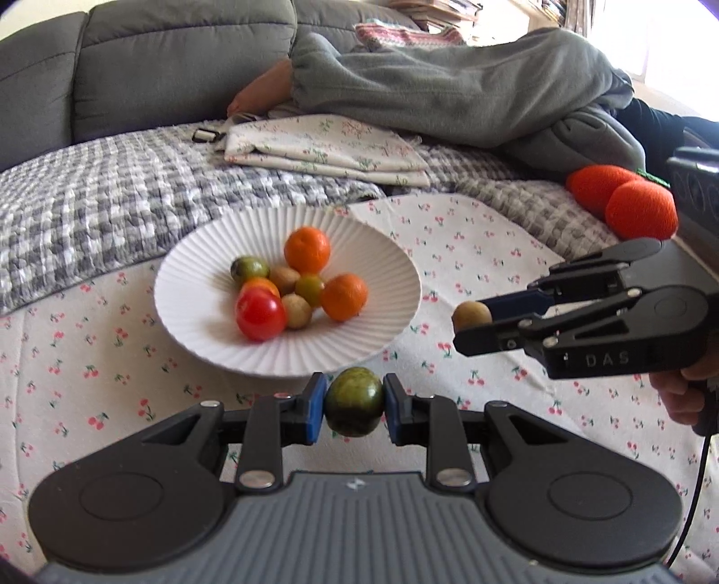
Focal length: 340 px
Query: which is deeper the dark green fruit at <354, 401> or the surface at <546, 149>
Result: surface at <546, 149>
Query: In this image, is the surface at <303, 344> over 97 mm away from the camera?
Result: Yes
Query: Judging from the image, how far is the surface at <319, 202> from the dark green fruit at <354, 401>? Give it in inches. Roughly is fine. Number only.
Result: 13
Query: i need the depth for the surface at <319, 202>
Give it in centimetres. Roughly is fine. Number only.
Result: 40
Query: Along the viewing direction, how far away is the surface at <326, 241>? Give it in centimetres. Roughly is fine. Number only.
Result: 29
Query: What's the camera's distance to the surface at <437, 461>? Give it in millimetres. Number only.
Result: 68
